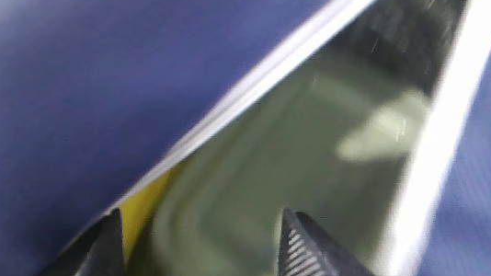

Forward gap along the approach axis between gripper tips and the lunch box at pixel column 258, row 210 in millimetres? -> about 114mm
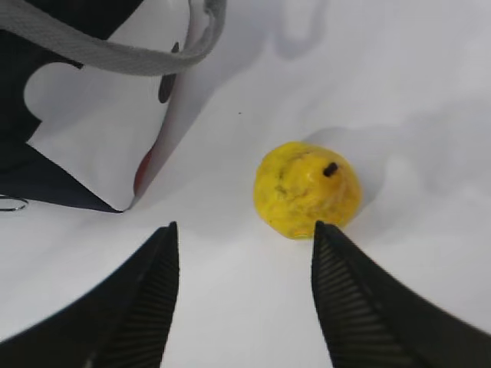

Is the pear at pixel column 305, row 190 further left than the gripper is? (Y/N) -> N
